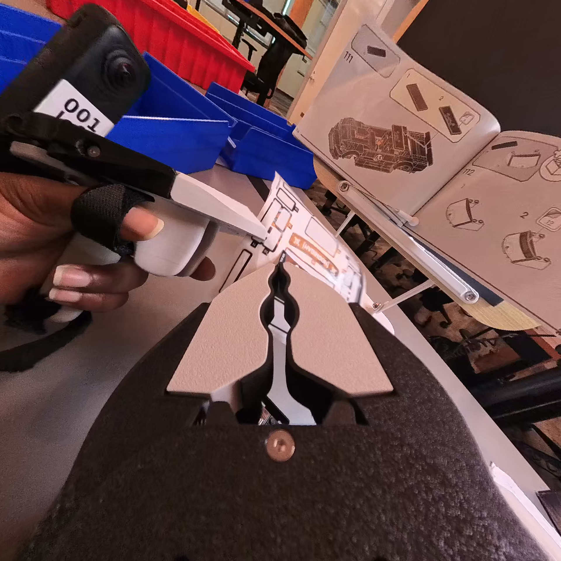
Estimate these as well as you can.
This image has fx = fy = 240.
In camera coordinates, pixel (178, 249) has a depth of 0.13 m.
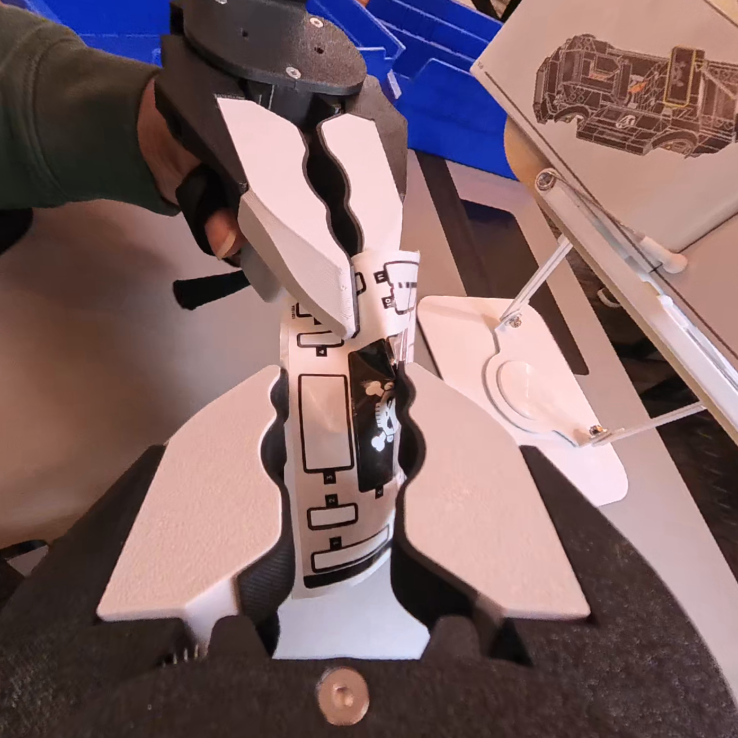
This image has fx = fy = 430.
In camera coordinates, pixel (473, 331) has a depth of 0.43 m.
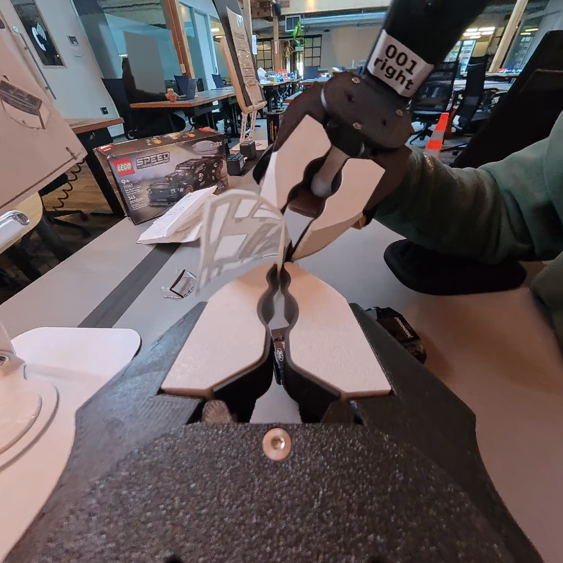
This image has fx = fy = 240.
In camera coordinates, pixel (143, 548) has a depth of 0.04 m.
